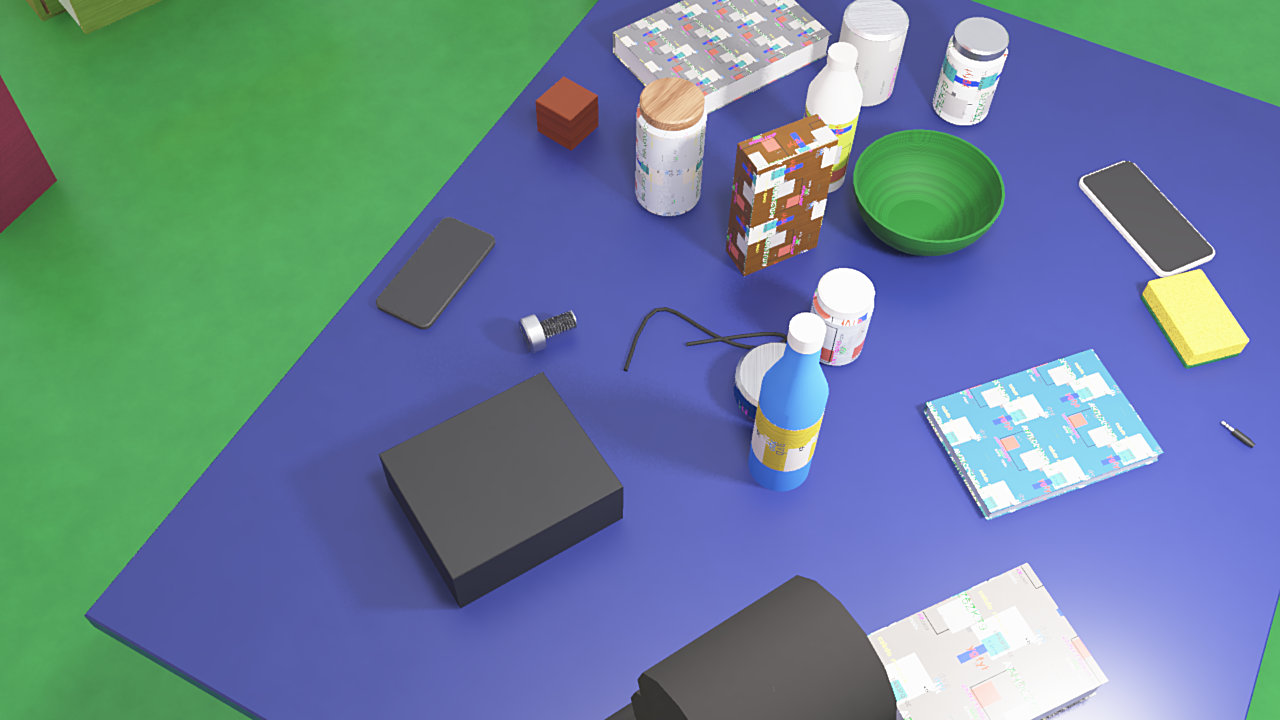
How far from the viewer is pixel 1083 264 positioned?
1394mm

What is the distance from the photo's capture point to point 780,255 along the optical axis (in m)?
1.38

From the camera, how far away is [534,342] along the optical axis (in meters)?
1.29

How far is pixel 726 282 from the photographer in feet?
4.50

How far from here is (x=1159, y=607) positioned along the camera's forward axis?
3.835 ft

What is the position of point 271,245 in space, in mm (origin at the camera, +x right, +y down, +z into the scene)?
(-678, -211, 2338)

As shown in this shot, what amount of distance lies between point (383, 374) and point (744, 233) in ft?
1.31

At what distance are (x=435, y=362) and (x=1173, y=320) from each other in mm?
765

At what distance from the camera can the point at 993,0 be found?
2.75 m

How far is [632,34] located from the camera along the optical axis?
154.1cm

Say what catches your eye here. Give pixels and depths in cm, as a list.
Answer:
- plug (1239, 435): 126.6 cm

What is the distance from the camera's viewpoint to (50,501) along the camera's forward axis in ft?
6.68

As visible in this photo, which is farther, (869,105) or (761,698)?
(869,105)

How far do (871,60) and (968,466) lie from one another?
50.5 cm

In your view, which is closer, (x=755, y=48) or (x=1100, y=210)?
(x=1100, y=210)

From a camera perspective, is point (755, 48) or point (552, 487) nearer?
point (552, 487)

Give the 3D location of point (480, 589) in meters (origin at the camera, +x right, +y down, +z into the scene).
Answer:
(-0.144, 0.208, 1.151)

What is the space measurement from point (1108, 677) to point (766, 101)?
76.1 centimetres
